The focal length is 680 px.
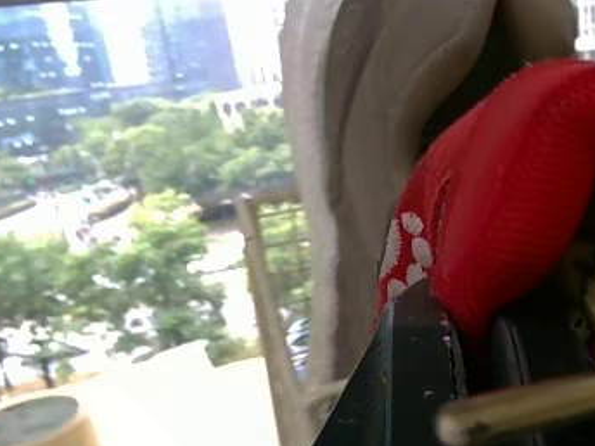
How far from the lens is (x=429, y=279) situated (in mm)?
80

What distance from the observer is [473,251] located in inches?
2.78

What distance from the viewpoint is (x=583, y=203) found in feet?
0.222

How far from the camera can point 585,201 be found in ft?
0.222

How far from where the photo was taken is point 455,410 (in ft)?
0.192

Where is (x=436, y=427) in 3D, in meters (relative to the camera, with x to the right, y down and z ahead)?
(0.013, 0.019, 0.061)

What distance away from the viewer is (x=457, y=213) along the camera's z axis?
7.5cm

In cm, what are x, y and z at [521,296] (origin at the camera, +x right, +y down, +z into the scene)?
(2.4, 0.8, 7.1)

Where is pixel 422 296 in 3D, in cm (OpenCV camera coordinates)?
(1.5, 0.9, 7.8)

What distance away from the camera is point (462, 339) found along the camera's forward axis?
0.073 m

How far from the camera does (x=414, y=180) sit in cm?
10.0

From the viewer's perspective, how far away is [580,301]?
0.234 feet
